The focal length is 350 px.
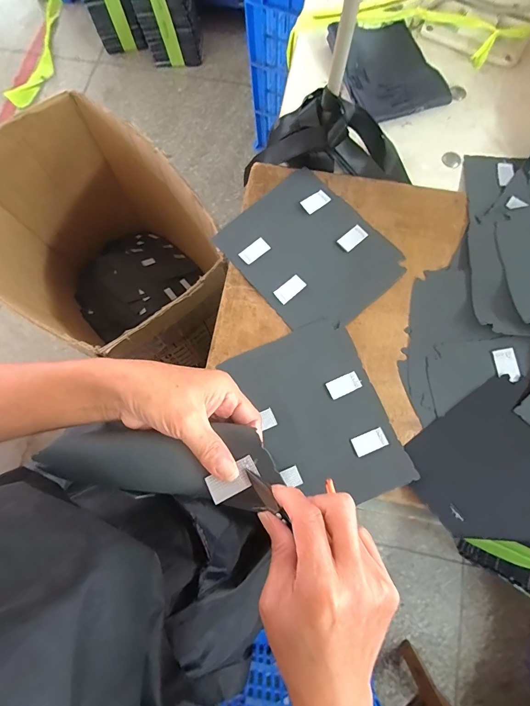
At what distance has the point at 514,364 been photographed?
0.370 m

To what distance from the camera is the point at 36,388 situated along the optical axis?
9.49 inches

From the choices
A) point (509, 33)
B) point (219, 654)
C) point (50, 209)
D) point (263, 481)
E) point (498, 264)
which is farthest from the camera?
point (50, 209)

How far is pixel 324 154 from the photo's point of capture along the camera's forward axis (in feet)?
1.455

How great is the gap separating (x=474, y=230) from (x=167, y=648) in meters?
0.545

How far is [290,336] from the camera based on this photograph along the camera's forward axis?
406 millimetres

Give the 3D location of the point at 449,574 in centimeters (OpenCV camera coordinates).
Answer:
(56.4, 67.7, 105.7)

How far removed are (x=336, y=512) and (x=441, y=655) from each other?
1.211 metres

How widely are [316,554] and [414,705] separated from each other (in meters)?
1.025

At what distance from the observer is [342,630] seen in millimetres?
178

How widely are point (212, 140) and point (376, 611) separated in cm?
166.5

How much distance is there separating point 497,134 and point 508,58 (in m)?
0.126

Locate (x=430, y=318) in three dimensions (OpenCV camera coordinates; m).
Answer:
(0.193, -0.040, 0.405)

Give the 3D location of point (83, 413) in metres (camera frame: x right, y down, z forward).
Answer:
(-0.132, 0.044, 0.252)

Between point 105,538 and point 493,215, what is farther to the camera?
point 493,215

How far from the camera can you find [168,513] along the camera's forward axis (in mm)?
357

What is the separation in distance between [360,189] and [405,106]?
0.151 meters

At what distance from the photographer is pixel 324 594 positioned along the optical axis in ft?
0.587

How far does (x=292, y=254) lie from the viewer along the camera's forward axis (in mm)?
428

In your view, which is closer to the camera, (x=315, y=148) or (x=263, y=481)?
(x=263, y=481)

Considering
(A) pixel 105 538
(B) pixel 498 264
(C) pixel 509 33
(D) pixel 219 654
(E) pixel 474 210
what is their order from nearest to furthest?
(A) pixel 105 538, (D) pixel 219 654, (B) pixel 498 264, (E) pixel 474 210, (C) pixel 509 33

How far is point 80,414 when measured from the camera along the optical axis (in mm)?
253
